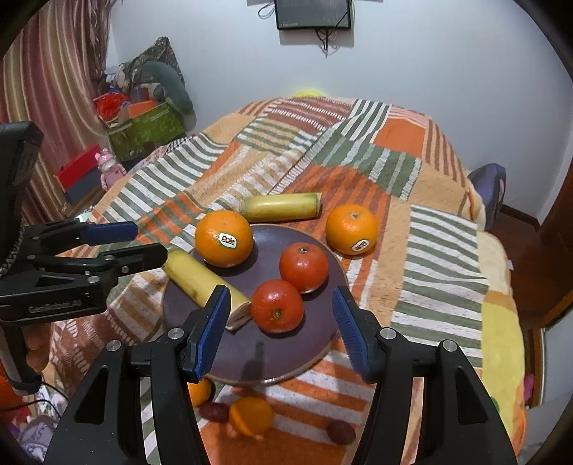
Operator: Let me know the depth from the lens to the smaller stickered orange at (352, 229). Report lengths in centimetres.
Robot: That's 23.0 centimeters.
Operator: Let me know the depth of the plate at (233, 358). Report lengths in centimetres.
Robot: That's 17.1 centimeters.
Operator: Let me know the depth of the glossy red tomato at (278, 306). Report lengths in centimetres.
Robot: That's 16.9 centimeters.
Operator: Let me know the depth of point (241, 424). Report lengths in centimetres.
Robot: That's 11.6 centimeters.
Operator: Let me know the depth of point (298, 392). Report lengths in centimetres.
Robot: That's 15.1 centimeters.
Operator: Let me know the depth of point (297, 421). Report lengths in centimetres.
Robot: That's 13.1 centimeters.
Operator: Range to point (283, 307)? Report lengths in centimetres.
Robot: It's about 16.9 centimeters away.
